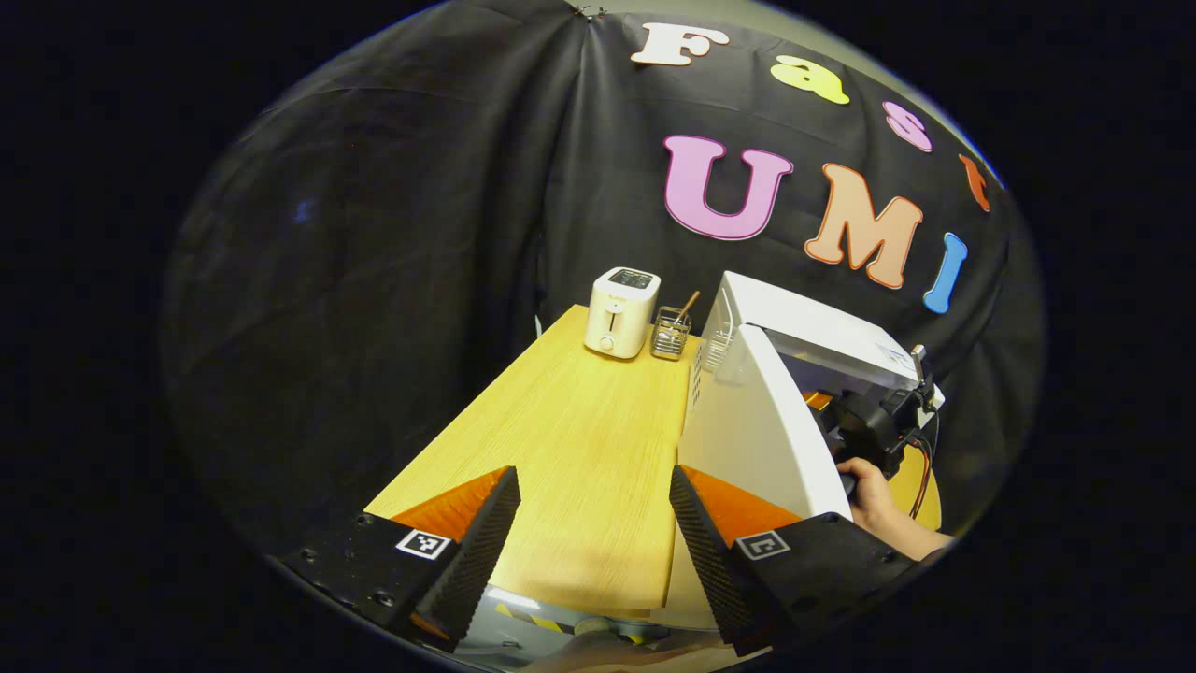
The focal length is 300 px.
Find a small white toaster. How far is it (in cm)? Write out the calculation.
Position in the image: (624, 293)
Edges: (589, 305), (650, 319)
Size in pixels = √((650 − 589)² + (319 − 305)²) = 63 px
Physical size ≈ 12.3 cm
Depth = focal length × physical size ÷ size in pixels = 300 × 12.3 ÷ 63 = 58.6 cm
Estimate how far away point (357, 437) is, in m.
0.365
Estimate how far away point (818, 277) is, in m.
0.591
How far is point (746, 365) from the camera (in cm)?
26.4
